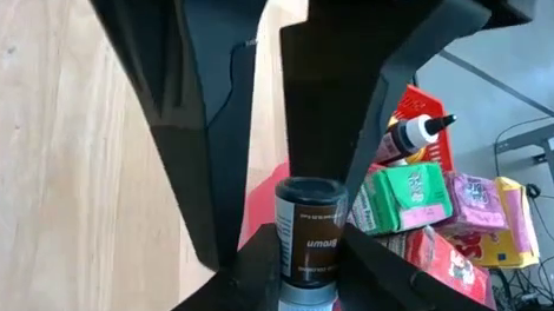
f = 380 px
> Estimate the camera's range to the spot at pixel (269, 67). Report lengths in inches. Round it. Just the number.
15
> What's the camera depth reading for the spot at pixel (407, 177), in inches? Round it. Just the number.
10
> the spot at pixel (456, 57) or the spot at pixel (104, 53) nearer to camera
spot at pixel (104, 53)
